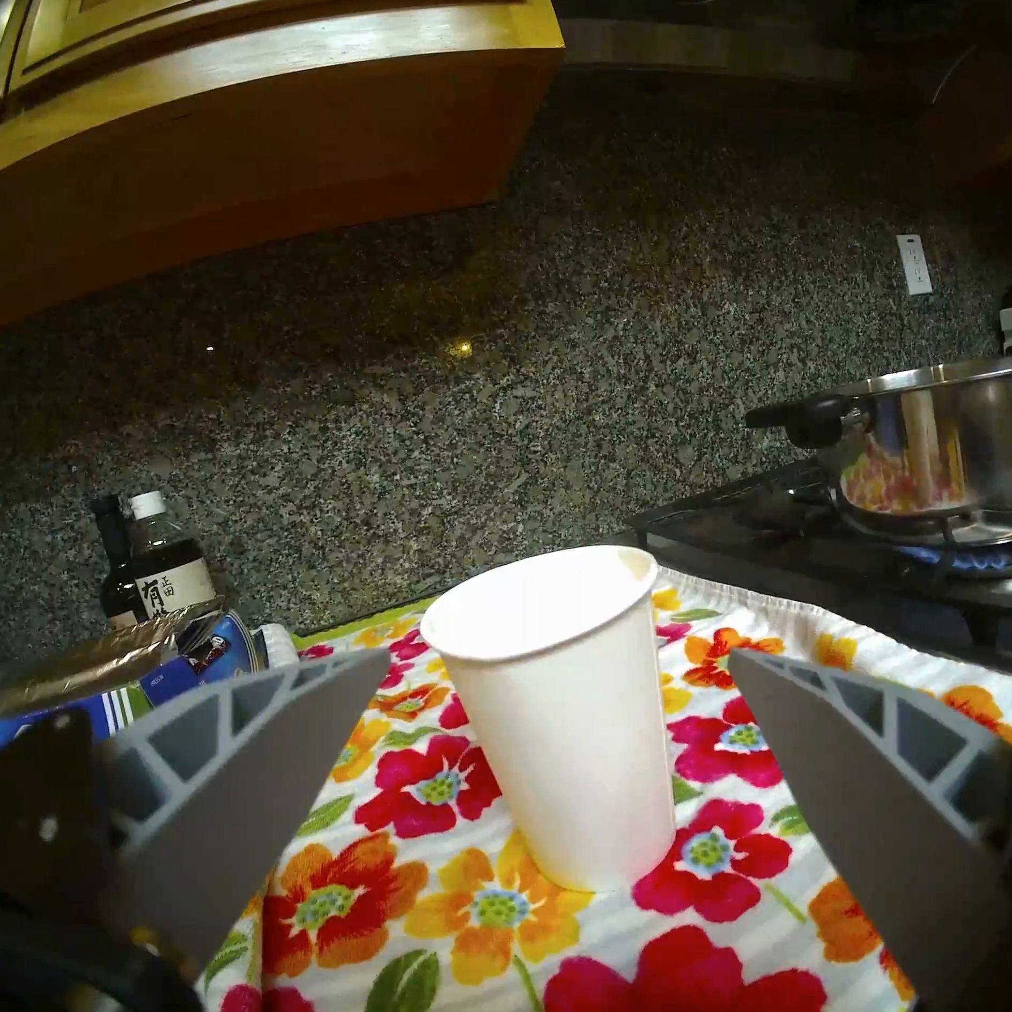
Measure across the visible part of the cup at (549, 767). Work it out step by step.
Real size ≈ 12.3 cm
Endpoints: (536, 557), (557, 883)
Size in pixels = √((557 - 536)² + (883 - 557)²) = 327 px
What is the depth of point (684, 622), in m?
0.37
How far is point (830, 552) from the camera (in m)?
0.39
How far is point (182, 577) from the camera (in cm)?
46.0
